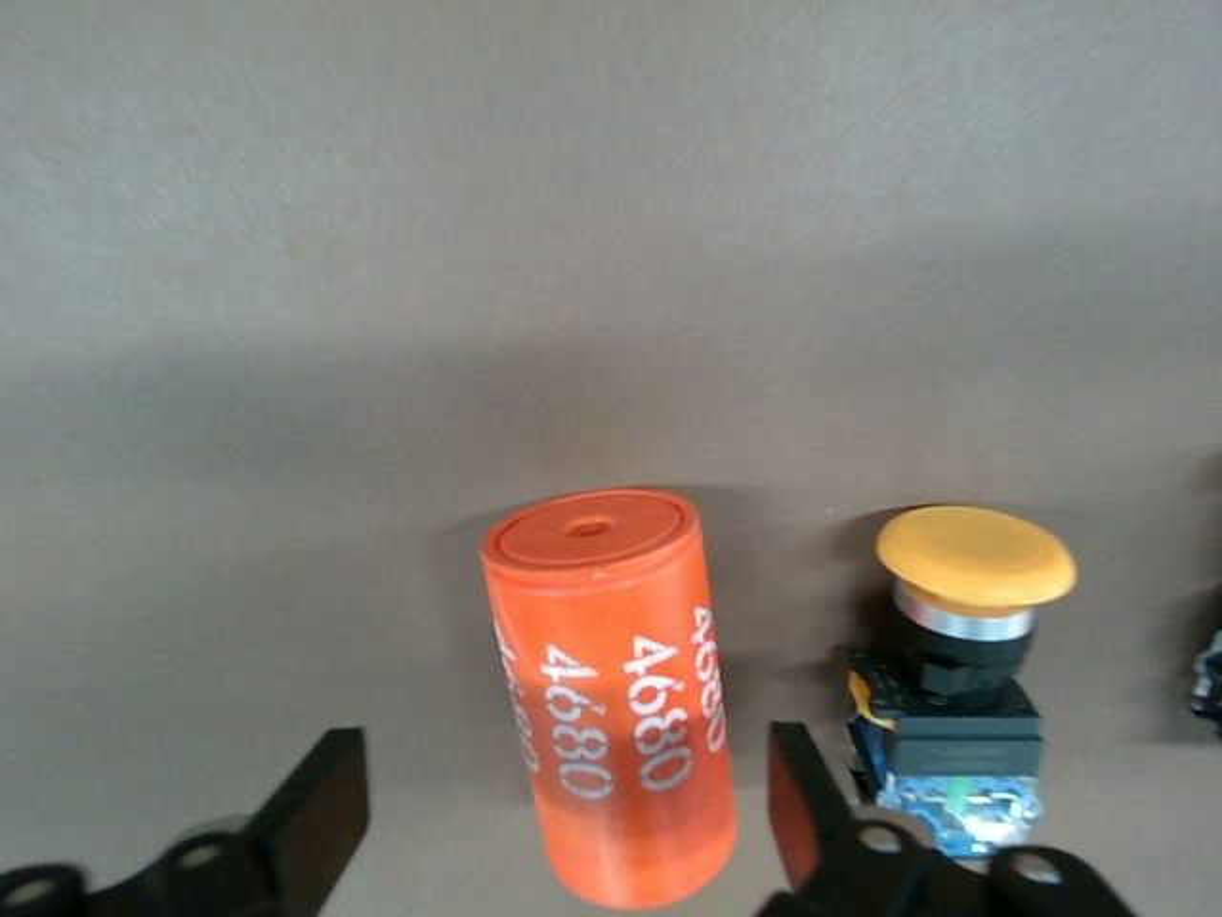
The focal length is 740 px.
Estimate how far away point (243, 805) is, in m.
0.202
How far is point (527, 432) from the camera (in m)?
0.170
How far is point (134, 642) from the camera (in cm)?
18.8
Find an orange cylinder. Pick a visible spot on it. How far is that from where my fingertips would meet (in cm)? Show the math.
Where the fingertips would meet: at (570, 746), depth ≈ 16.4 cm
Orange cylinder: at (611, 705), depth ≈ 14.4 cm
Forward = object depth − fingertip depth = 14.4 − 16.4 = -2.0 cm
Right of the fingertips ≈ 0.9 cm
Down from the fingertips ≈ -1.6 cm
Straight-line distance = √(forward² + right² + down²) = √((-2.0)² + 0.9² + (-1.6)²) = 2.7 cm
